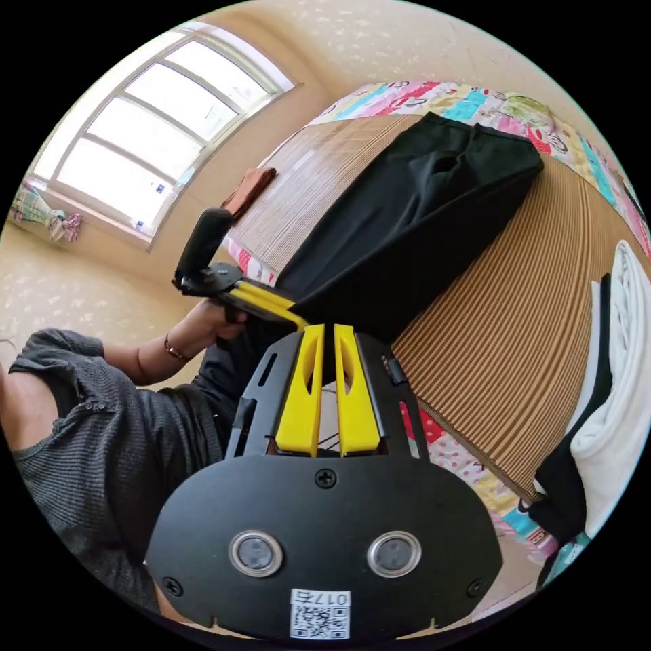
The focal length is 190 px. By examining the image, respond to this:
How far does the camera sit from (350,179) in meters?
0.412

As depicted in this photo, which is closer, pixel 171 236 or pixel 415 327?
pixel 415 327

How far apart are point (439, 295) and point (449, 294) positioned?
17 mm

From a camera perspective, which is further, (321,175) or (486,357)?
(321,175)

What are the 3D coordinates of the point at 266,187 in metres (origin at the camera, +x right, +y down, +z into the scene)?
(-0.259, -0.630, 0.661)

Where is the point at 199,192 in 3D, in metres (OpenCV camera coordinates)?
(-0.951, -1.050, 0.997)

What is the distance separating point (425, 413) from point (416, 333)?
4.36 inches

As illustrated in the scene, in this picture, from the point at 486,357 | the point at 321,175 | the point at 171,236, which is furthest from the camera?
the point at 171,236

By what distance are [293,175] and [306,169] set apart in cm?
6.2

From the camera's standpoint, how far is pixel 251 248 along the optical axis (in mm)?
540

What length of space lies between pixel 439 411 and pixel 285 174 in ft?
2.993

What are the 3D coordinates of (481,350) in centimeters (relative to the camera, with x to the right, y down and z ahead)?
(20.1, 2.3, 19.5)

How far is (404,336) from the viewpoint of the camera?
9.94 inches

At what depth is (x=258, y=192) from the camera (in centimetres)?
67.2

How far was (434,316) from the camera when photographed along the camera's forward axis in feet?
0.776

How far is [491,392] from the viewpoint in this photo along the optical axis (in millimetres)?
177

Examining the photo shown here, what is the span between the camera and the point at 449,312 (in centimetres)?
22.7

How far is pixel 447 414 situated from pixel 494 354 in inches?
3.89

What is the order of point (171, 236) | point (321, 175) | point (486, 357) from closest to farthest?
point (486, 357) → point (321, 175) → point (171, 236)

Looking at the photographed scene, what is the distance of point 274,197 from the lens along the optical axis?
0.587 m

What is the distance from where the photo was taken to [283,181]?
59.7 cm

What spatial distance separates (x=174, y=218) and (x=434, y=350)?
1760 mm
